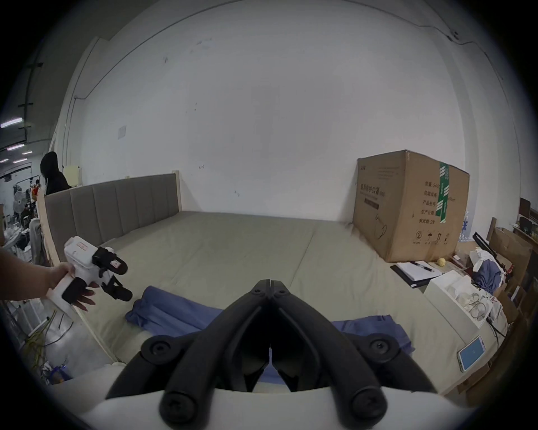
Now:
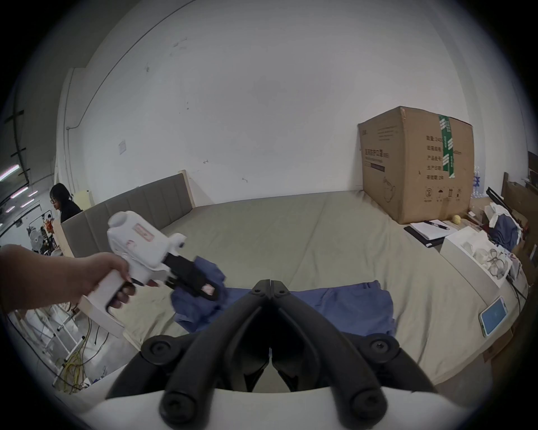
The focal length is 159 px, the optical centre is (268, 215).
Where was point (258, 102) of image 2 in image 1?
[267, 118]
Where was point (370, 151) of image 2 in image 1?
[366, 187]
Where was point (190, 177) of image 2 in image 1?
[182, 179]
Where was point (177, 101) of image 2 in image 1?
[187, 99]
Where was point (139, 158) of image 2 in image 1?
[136, 147]
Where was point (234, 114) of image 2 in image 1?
[240, 125]
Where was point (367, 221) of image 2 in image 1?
[355, 255]
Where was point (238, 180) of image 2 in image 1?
[230, 193]
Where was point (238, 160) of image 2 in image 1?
[234, 172]
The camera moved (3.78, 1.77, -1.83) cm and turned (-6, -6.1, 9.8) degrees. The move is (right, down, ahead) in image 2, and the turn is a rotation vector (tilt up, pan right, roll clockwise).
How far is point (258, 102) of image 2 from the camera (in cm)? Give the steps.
Match in image 1: (267, 118)
Lens distortion: too large to triangulate
Estimated depth: about 101.9 cm
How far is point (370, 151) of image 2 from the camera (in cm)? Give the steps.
Match in image 1: (366, 187)
Lens distortion: too large to triangulate
Estimated depth: about 81.5 cm
